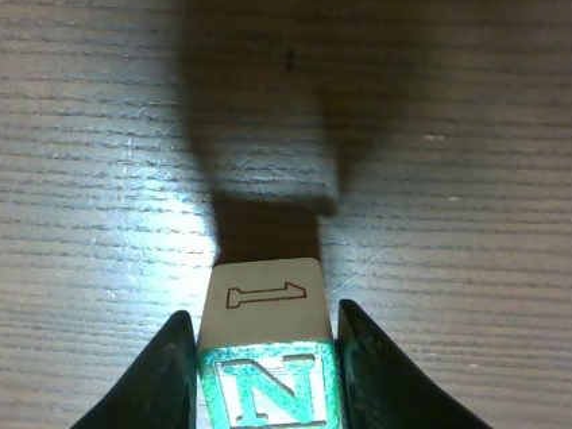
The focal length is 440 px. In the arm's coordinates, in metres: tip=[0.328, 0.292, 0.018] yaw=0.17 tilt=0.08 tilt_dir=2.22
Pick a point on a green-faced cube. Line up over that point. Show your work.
Green-faced cube: pixel (267, 368)
Going straight down, the gripper lands at: (252, 344)
Offset right in the picture ≈ 0.003 m
Offset up in the picture ≈ -0.001 m
Picture right, in the arm's axes = (cos(yaw), sin(yaw)) = (cos(0.17), sin(0.17)) = (0.986, 0.169)
Picture up, in the arm's axes = (-sin(yaw), cos(yaw)) = (-0.169, 0.986)
Move = offset right × picture right + offset up × picture up = 0.003 × (0.986, 0.169) + (-0.001) × (-0.169, 0.986) = (0.003, 0.000) m
Goal = tip + move = (0.328, 0.292) + (0.003, 0.000) = (0.331, 0.292) m
Distance to move = √(0.003² + 0.000²) = 0.003 m
Already lined up (within 0.02 m)? 0.003 < 0.02, so yes
